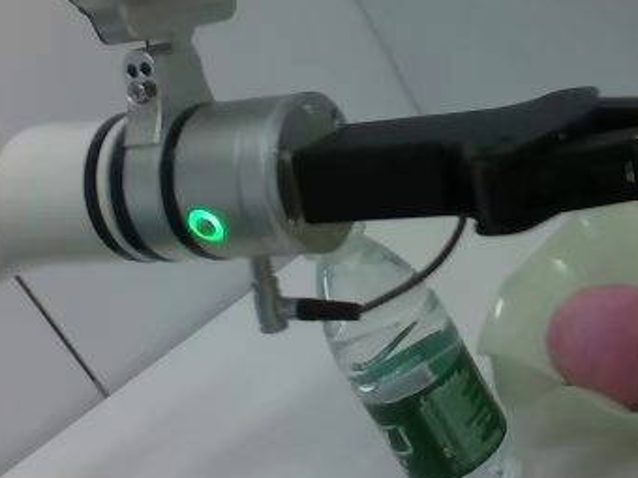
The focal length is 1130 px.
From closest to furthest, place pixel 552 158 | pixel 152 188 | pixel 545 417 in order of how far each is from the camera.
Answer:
pixel 552 158 < pixel 152 188 < pixel 545 417

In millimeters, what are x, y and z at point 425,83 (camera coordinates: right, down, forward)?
(93, -137, 989)

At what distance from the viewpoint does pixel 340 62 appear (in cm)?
100.1

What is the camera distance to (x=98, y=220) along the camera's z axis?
18.40 inches

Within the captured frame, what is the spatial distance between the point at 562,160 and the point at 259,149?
0.372ft

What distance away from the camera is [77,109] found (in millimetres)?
914

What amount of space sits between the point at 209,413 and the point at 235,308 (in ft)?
0.524

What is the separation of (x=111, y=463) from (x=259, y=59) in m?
0.357

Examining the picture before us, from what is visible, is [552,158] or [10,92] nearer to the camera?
[552,158]

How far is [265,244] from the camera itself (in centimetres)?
43.7

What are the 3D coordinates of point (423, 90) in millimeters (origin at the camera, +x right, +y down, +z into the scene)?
(92, -132, 1000)

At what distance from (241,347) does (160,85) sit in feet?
1.547

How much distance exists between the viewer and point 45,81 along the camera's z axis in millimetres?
900

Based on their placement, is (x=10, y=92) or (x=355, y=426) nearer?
(x=355, y=426)

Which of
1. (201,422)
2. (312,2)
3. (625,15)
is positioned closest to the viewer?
(625,15)

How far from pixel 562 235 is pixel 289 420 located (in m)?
0.224

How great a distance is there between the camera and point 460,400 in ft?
1.794

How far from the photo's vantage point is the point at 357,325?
0.538 m

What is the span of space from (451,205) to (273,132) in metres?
0.075

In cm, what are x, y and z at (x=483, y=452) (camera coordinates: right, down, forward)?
(8.0, 10.5, 55.7)

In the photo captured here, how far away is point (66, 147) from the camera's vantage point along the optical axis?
478 millimetres

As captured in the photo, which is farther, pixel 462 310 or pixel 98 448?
pixel 98 448

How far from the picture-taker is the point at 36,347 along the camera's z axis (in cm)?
93.1
